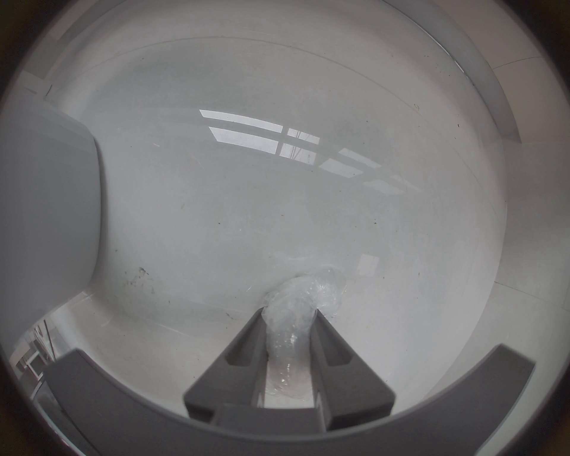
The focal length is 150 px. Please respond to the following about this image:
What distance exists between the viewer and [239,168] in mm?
101

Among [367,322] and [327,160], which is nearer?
[327,160]

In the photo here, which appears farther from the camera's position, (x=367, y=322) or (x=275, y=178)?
(x=367, y=322)

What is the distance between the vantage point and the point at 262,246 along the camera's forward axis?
110 mm

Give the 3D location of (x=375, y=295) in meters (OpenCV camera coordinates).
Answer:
(0.089, 0.066, 0.131)

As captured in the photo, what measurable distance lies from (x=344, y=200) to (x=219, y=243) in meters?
0.100

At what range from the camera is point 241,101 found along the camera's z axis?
3.73 inches

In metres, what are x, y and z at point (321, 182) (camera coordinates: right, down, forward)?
(0.028, -0.034, 0.111)

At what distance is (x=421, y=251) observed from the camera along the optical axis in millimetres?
138

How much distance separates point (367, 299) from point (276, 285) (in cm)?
9.1

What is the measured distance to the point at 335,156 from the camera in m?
0.111

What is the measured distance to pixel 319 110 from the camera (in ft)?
0.343

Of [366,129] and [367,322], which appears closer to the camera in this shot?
[366,129]

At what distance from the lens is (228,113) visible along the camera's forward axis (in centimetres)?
9.5

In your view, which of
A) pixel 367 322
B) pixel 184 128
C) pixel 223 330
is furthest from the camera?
pixel 367 322

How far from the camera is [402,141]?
120 millimetres

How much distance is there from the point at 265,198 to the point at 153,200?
8.6 centimetres

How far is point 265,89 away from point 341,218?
0.120 m

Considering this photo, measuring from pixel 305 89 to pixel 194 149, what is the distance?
10.1cm

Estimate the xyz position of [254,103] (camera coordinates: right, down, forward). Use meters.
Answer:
(-0.023, -0.095, 0.097)

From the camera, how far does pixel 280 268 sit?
11.3cm

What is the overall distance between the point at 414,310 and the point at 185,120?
1.027 ft

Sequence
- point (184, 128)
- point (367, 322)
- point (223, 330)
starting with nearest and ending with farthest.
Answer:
point (184, 128) → point (223, 330) → point (367, 322)
